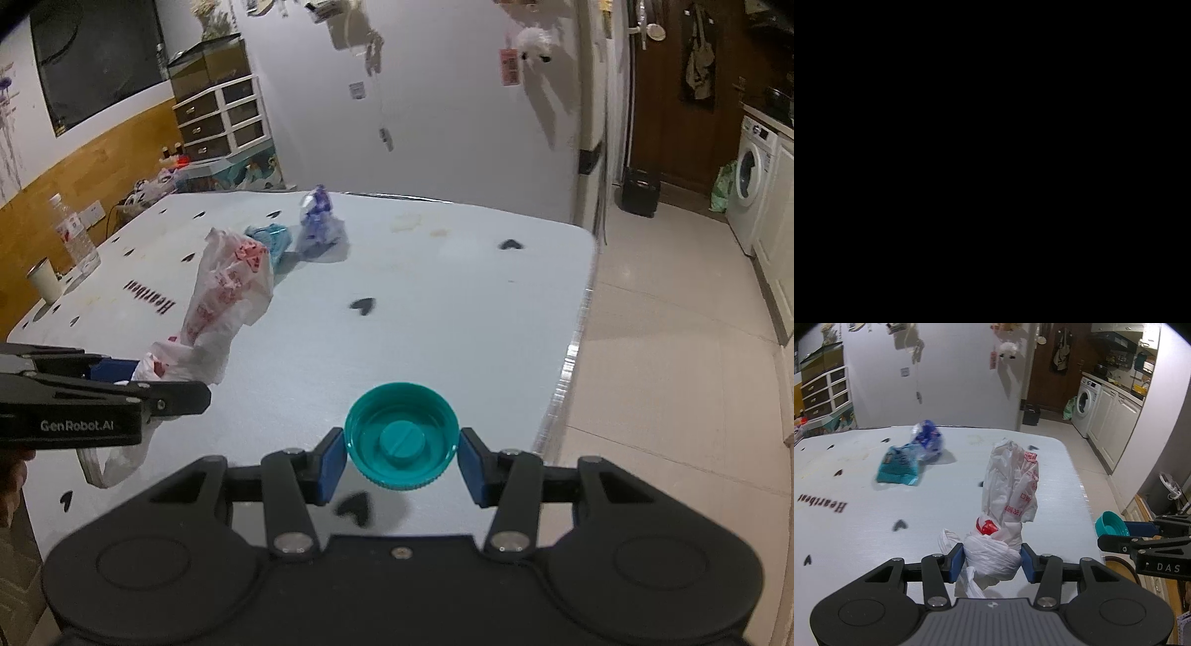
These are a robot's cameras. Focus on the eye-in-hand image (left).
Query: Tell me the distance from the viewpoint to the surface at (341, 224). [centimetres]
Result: 52.5 cm
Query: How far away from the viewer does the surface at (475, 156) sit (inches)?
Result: 37.2 in
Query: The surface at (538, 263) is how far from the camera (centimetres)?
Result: 39.0 cm
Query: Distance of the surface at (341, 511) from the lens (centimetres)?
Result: 23.0 cm
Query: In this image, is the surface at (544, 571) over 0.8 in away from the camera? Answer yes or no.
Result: yes
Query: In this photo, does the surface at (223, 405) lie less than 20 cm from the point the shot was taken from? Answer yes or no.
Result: no
